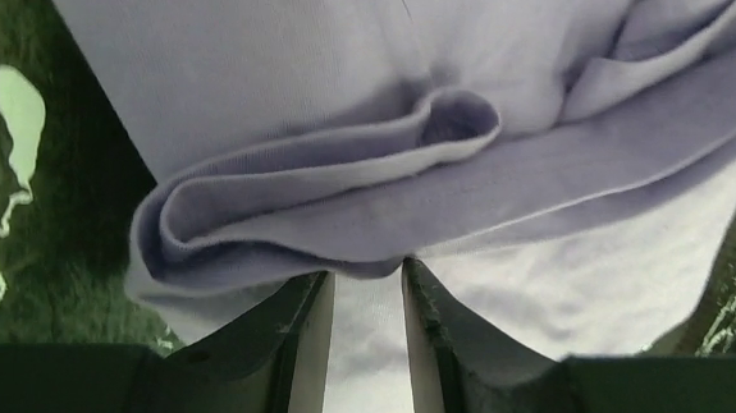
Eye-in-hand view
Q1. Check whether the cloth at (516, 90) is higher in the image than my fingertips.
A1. yes

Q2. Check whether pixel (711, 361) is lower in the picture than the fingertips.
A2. yes

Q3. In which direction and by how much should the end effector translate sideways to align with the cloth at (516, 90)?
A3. right 4.7 cm

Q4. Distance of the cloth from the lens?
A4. approximately 15.8 cm

